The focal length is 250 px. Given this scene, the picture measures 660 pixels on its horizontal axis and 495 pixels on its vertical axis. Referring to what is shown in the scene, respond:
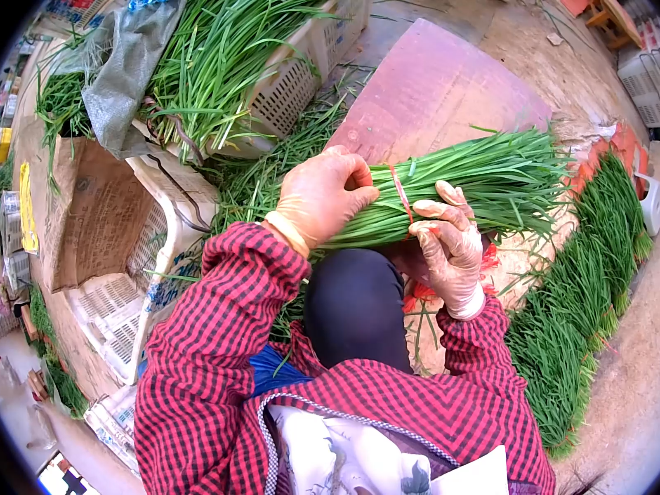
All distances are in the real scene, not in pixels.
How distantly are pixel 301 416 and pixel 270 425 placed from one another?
0.036m

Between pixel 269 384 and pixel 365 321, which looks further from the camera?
pixel 269 384

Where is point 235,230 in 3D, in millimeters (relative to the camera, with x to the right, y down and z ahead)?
(-85, -15, 216)

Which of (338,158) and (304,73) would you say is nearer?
(338,158)

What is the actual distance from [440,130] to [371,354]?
1.157ft

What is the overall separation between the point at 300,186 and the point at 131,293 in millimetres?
1034

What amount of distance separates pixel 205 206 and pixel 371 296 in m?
0.464

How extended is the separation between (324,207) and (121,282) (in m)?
1.076

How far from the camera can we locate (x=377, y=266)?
29.2cm

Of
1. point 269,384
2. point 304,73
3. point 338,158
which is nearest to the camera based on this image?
point 338,158

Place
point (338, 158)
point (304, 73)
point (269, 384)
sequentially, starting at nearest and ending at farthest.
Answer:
point (338, 158) < point (269, 384) < point (304, 73)

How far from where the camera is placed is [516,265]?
0.652 m

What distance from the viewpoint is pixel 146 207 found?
78.2 centimetres

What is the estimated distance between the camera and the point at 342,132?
38.0cm

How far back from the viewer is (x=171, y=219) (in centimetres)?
39.3

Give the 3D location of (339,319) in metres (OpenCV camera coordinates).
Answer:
(0.010, 0.079, 0.270)

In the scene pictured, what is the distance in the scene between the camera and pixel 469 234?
0.262 m

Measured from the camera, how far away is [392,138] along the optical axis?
0.369 meters

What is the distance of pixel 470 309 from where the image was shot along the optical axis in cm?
28.1

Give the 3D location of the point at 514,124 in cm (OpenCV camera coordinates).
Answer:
(32.7, -22.0, 32.2)

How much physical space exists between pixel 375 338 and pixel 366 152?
0.909 ft

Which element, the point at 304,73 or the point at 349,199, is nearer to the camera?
the point at 349,199

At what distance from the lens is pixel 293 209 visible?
23.9cm
